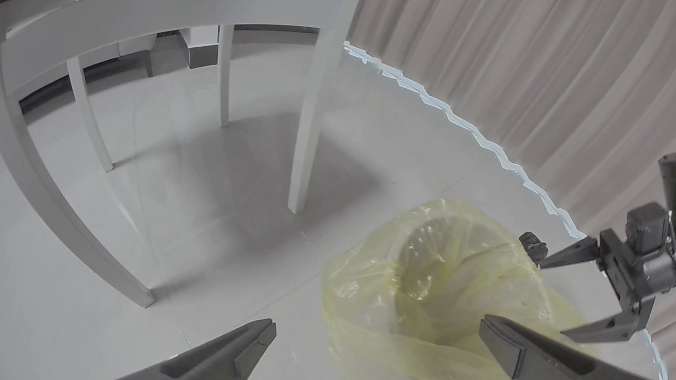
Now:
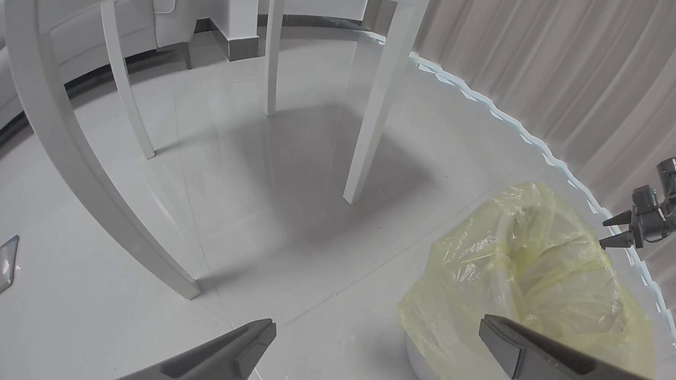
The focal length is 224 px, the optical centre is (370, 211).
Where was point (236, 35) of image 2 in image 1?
[196, 42]
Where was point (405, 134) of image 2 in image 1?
[356, 143]
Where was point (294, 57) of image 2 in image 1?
[253, 64]
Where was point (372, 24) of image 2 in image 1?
hidden
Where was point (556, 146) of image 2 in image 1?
[512, 150]
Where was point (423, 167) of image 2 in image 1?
[371, 175]
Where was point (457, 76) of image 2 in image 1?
[417, 82]
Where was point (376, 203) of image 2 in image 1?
[320, 212]
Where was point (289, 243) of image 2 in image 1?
[235, 252]
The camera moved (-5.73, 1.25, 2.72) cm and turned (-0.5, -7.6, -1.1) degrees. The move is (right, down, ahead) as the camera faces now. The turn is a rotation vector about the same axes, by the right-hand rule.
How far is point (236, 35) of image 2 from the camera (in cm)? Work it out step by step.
Same point in image 1: (196, 42)
Lens distortion: too large to triangulate
Depth by eye: about 69.4 cm
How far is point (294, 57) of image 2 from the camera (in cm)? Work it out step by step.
Same point in image 1: (253, 64)
Lens distortion: too large to triangulate
Depth by eye: about 90.0 cm
